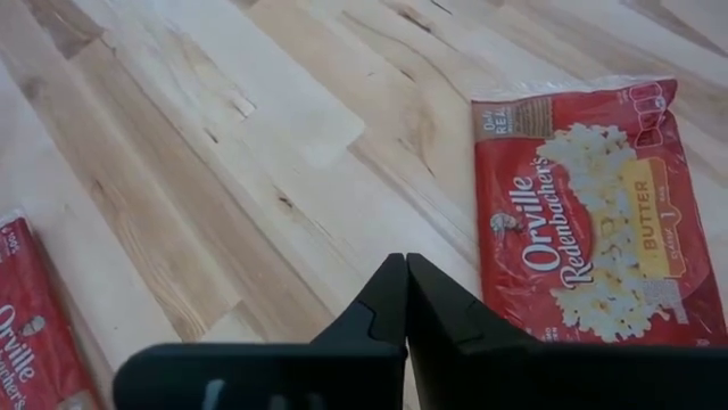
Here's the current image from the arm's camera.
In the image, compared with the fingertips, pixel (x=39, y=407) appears lower.
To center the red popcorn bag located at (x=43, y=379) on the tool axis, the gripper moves 8 inches left and 4 inches down.
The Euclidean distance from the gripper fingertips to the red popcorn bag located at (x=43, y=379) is 9 inches.
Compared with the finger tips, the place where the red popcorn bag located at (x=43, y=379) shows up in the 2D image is lower.
